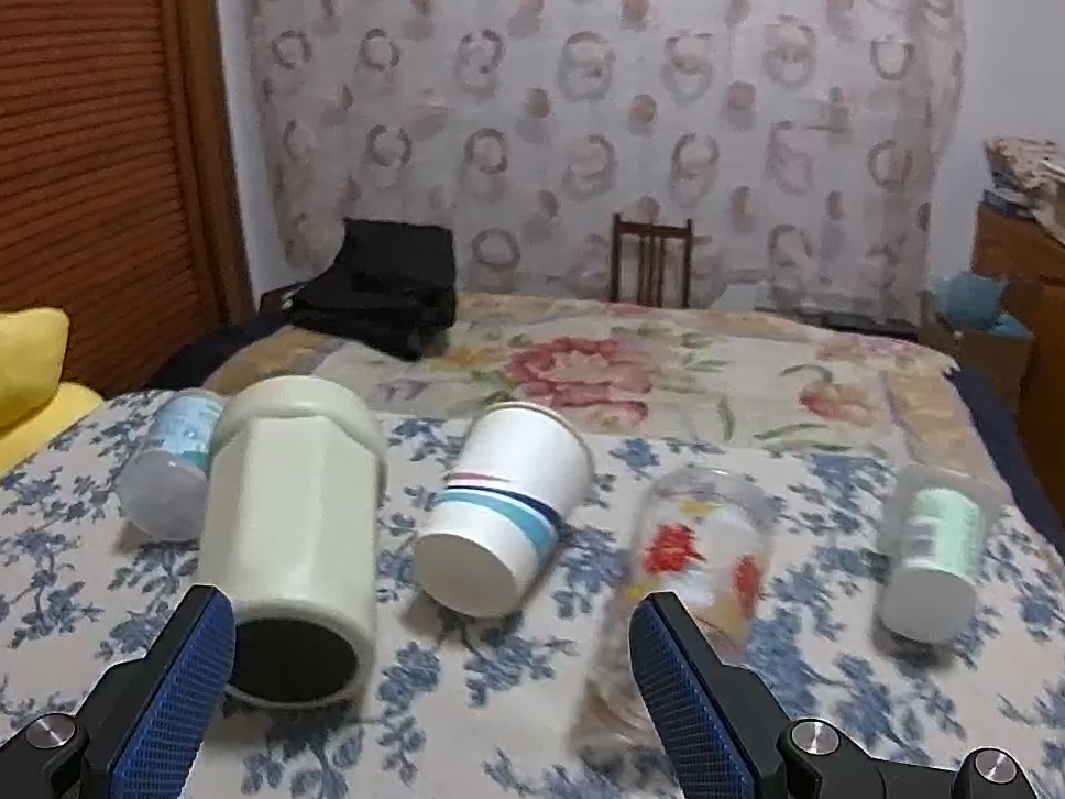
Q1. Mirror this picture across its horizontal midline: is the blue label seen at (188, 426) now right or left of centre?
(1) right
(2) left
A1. 2

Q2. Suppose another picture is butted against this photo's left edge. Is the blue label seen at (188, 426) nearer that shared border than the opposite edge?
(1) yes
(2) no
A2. 1

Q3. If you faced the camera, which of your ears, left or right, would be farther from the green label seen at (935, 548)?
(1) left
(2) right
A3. 2

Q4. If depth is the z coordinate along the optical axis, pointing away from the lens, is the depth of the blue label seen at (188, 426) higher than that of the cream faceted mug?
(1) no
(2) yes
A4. 2

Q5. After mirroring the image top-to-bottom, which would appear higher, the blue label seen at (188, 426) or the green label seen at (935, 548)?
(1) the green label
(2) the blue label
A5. 1

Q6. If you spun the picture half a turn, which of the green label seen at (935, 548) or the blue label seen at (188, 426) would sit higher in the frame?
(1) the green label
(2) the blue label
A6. 1

